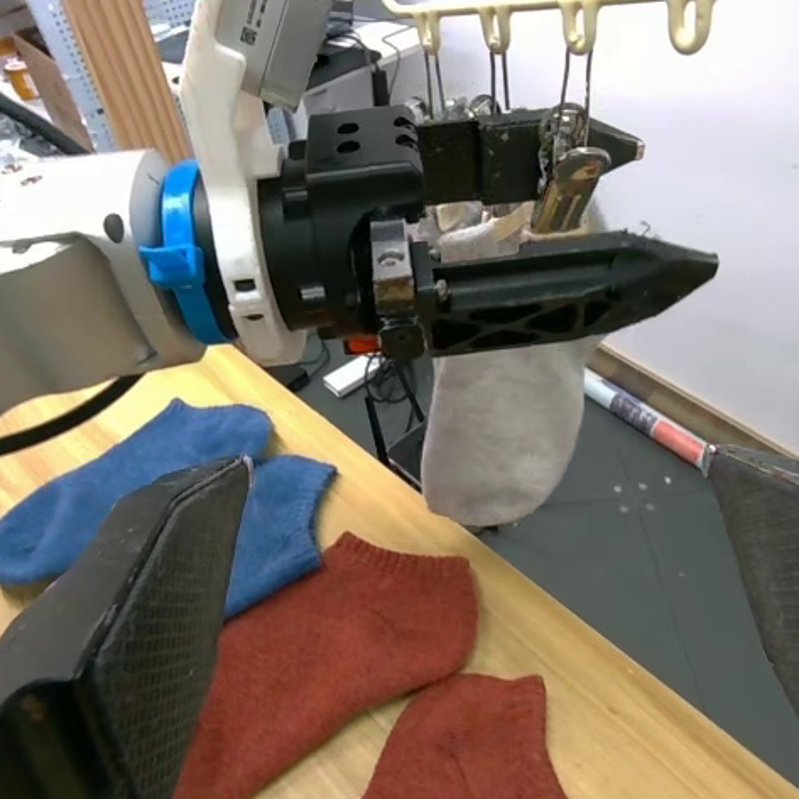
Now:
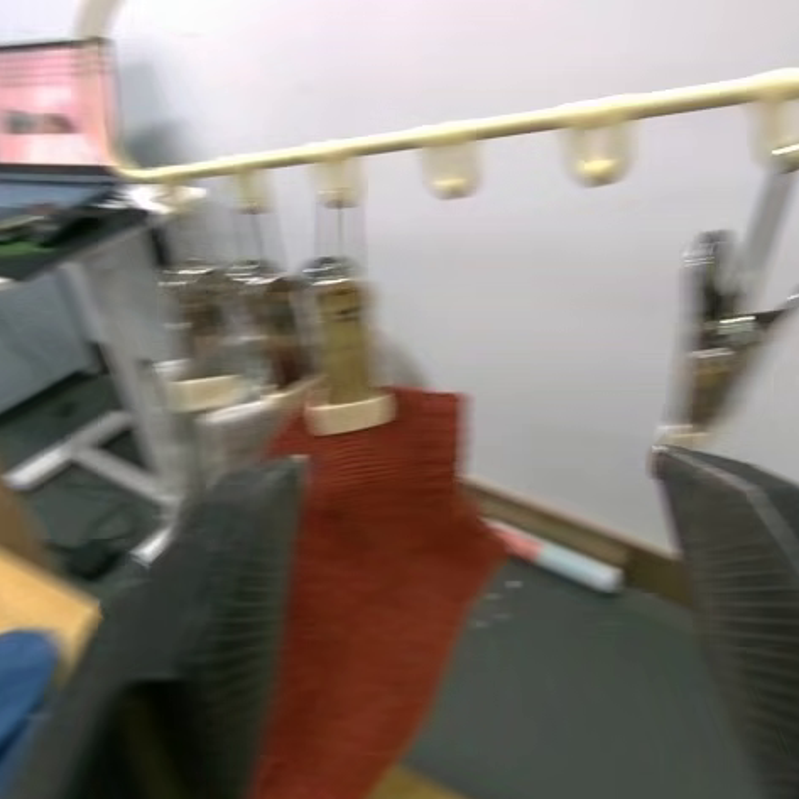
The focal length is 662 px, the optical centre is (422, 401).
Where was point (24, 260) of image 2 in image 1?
hidden
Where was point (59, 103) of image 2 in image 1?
out of view
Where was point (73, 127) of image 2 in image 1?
out of view
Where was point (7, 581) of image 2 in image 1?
[234, 366]
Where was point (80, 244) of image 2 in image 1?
[307, 80]
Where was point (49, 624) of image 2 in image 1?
[264, 405]
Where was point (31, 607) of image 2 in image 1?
[251, 389]
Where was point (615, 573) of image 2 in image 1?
hidden
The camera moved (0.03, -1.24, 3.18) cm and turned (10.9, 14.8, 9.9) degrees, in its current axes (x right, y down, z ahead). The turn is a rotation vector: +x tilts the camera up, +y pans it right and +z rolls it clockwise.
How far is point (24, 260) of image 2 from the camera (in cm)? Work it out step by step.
Same point in image 1: hidden, so can't triangulate
Estimated depth ~ 91.3 cm
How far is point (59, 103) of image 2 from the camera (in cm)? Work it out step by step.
Same point in image 1: out of view, so can't triangulate
Estimated depth ~ 114.6 cm
